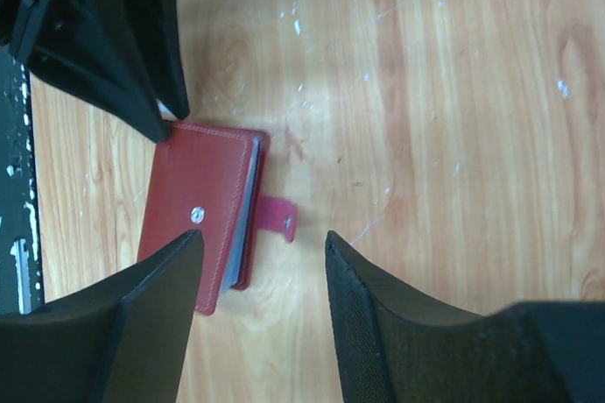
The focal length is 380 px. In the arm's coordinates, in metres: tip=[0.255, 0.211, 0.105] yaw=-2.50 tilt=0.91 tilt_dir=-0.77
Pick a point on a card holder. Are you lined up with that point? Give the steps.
Card holder: pixel (205, 197)
Spot straight below the gripper: (294, 225)
Gap right in the image ~ -0.047 m
Gap up in the image ~ 0.018 m
Image right, in the arm's axes = (cos(yaw), sin(yaw)) = (cos(-2.50), sin(-2.50)) = (-0.801, -0.598)
Image up, in the arm's axes = (-sin(yaw), cos(yaw)) = (0.598, -0.801)
Move = gap right * image right + gap up * image up = -0.047 * (-0.801, -0.598) + 0.018 * (0.598, -0.801) = (0.048, 0.014) m
Goal = tip + move = (0.255, 0.211) + (0.048, 0.014) = (0.303, 0.225) m
Distance to move = sqrt(0.048**2 + 0.014**2) = 0.050 m
Lined up (within 0.02 m)? 0.050 >= 0.02, so no
